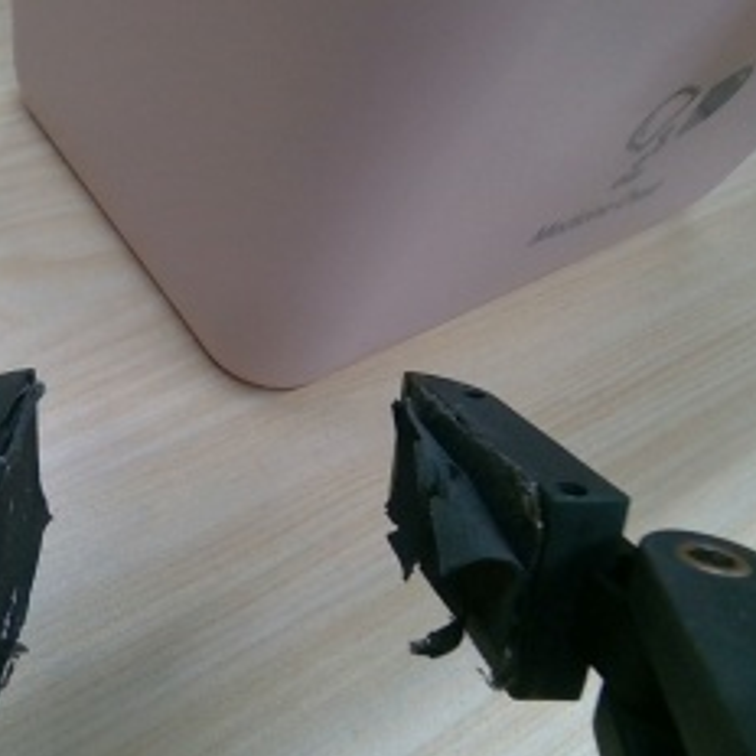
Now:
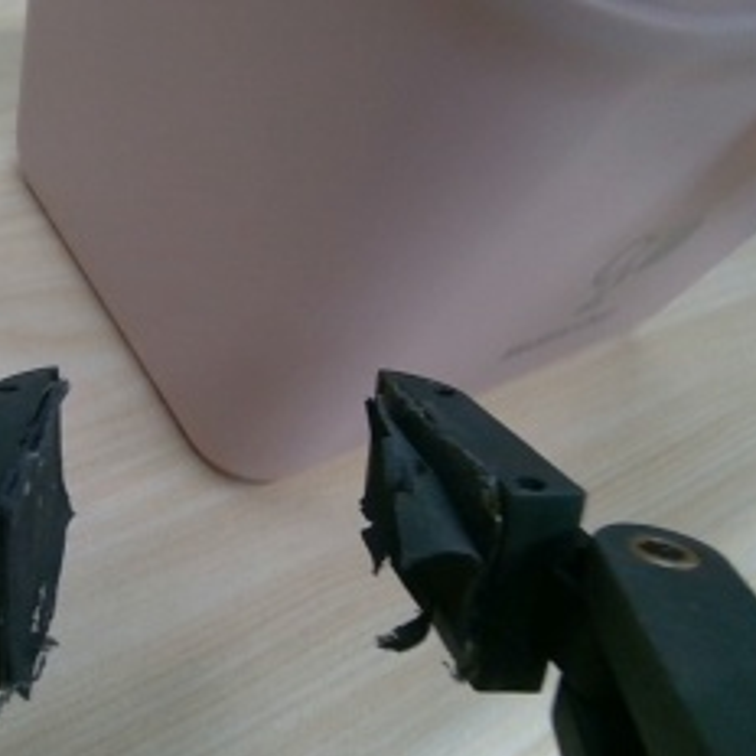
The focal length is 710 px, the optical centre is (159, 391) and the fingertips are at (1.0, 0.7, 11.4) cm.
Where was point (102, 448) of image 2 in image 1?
[118, 365]
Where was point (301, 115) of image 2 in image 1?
out of view
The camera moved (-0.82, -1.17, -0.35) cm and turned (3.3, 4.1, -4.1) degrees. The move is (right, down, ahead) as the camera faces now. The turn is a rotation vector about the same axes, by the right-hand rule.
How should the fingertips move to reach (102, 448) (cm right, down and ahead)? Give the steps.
In image 1: (118, 365)
Lens distortion: small
Without the rotation = (118, 365) rotated by (-3.3, -4.1, 4.1) degrees = (67, 401)
Parallax in y = 401 − 448 = -47 px
Pixels from centre = 401 − 391 = 10 px
Depth = (focal length × move down − pixels from centre × move ahead) / parallax = (710 × (-1.17) − 10 × (-0.35)) / (-47) = (-830.7 − (-3.5)) / (-47) = -827.2 / (-47) = 17.6 cm
Right of the camera = (x − centre x) × depth / focal length = (102 − 159) × 17.6 / 710 = -1.4 cm
Down from the camera = (y − centre y) × depth / focal length = (448 − 391) × 17.6 / 710 = 1.4 cm
Offset = (right, down, depth) − fingertips = (-1.4, 1.4, 17.6) − (1.0, 0.7, 11.4) = (-2.4, 0.7, 6.2) cm
If I closed now, would that point be between the fingertips? no
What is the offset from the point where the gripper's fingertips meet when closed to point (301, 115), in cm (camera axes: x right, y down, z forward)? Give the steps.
In image 1: out of view, so can't triangulate
Depth ≈ 12.4 cm
Right of the camera = (x − centre x) × depth / focal length = (301 − 159) × 12.4 / 710 = 2.5 cm
Down from the camera = (y − centre y) × depth / focal length = (115 − 391) × 12.4 / 710 = -4.8 cm
Offset = (right, down, depth) − fingertips = (2.5, -4.8, 12.4) − (1.0, 0.7, 11.4) = (1.5, -5.5, 1.0) cm
If I closed now, would that point be between the fingertips? no
